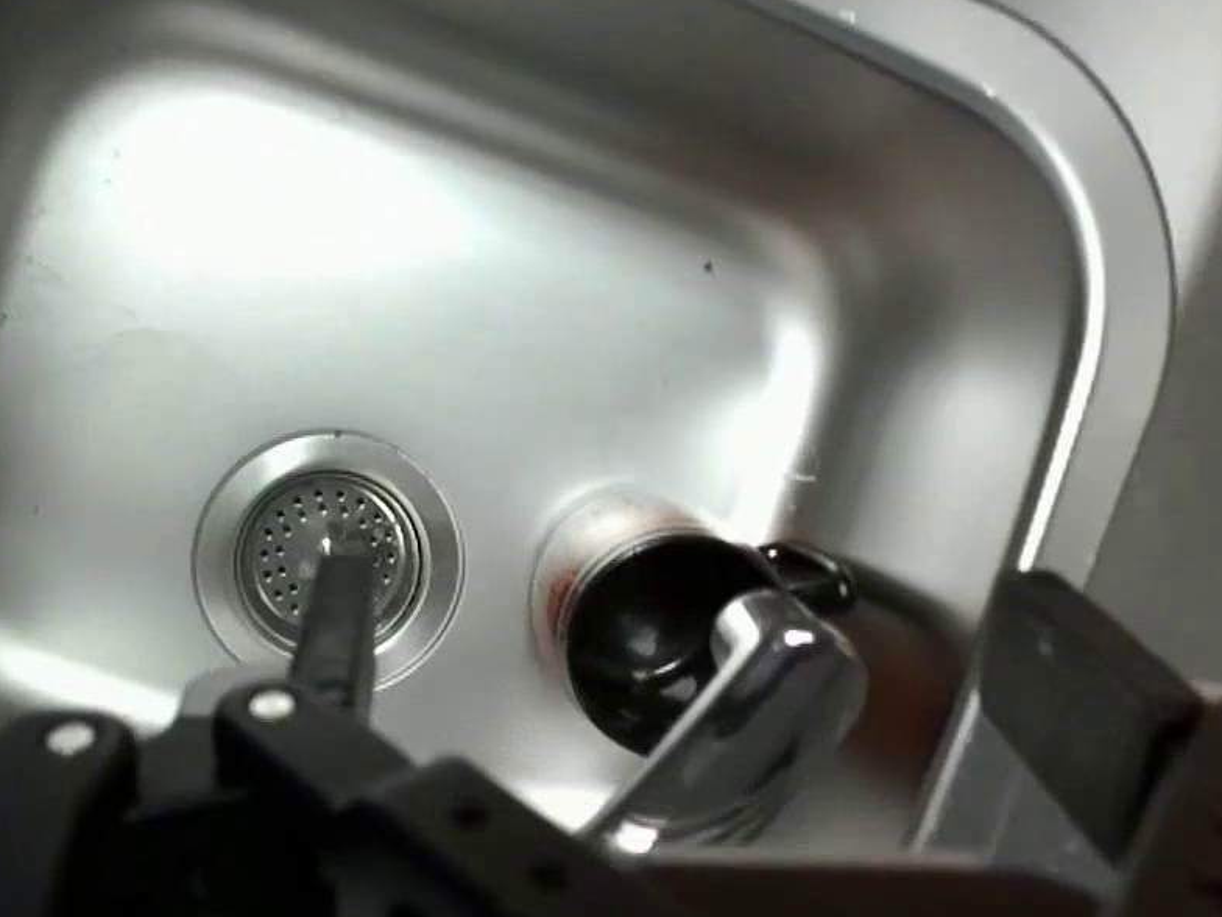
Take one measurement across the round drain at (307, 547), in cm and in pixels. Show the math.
Physical size: about 12.2 cm
Edges: (200, 529), (462, 575)
Apparent size = sqrt((462 - 200)^2 + (575 - 529)^2) = 266 px
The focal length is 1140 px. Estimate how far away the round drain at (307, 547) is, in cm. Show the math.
Depth = focal length * physical size / apparent size = 1140 * 12.2 / 266 = 52.3 cm
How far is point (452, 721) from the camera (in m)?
0.54
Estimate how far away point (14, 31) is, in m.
0.45
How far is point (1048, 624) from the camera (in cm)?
14.2
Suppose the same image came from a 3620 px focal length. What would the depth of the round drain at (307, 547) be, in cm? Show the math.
Depth = focal length * physical size / apparent size = 3620 * 12.2 / 266 = 166.0 cm
